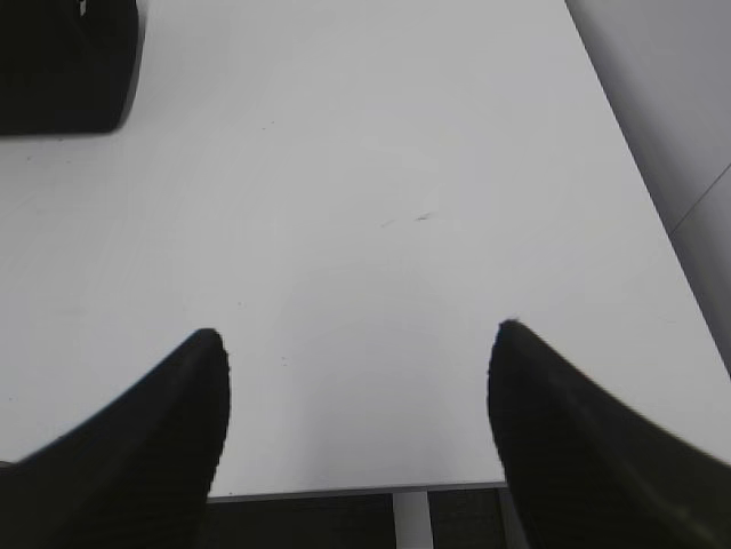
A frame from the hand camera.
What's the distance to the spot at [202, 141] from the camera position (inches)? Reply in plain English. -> The camera is separated from the spot at [202, 141] by 17.4 inches.
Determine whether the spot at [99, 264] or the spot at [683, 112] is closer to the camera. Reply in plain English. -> Between the spot at [99, 264] and the spot at [683, 112], the one closer to the camera is the spot at [99, 264].
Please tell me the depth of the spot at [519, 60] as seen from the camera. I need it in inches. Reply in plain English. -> In this image, the depth of the spot at [519, 60] is roughly 20.3 inches.
